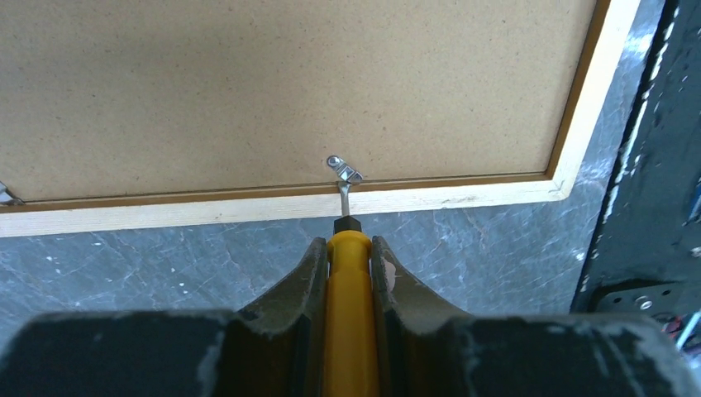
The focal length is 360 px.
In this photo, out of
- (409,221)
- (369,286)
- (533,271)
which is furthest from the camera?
(533,271)

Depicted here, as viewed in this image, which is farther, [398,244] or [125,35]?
[398,244]

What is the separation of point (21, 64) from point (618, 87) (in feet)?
0.976

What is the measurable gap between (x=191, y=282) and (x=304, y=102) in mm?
149

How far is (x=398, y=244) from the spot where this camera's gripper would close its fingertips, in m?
0.098

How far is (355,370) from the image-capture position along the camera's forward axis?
0.256 feet

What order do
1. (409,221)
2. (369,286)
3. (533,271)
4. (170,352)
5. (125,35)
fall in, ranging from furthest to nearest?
1. (533,271)
2. (409,221)
3. (125,35)
4. (369,286)
5. (170,352)

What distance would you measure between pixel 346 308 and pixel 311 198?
121 millimetres

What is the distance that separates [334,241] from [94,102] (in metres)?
0.138

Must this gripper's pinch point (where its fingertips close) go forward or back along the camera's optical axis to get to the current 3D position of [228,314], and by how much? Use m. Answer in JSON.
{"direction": "back", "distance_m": 0.115}

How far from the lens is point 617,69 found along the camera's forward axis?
19.1cm

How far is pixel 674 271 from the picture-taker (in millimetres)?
279

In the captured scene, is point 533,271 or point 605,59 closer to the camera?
point 605,59

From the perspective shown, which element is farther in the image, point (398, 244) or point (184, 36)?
point (398, 244)

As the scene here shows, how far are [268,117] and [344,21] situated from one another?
0.195 feet

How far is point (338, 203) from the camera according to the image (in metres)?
0.210

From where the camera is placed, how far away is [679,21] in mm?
181

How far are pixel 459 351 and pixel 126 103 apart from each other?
0.195 meters

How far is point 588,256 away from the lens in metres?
0.267

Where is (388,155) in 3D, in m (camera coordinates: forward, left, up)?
(0.203, -0.018, 0.025)

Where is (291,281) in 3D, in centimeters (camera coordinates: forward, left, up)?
(9.7, 1.8, -2.2)

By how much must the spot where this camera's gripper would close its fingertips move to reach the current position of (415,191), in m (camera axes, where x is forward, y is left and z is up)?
(0.062, -0.037, 0.023)

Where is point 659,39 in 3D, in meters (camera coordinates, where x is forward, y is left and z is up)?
(0.185, -0.158, 0.084)

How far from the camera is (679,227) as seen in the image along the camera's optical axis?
0.838ft

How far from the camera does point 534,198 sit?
22.3cm

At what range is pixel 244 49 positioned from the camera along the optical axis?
16.4cm

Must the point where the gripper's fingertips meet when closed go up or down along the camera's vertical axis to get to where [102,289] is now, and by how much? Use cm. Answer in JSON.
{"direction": "down", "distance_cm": 4.1}
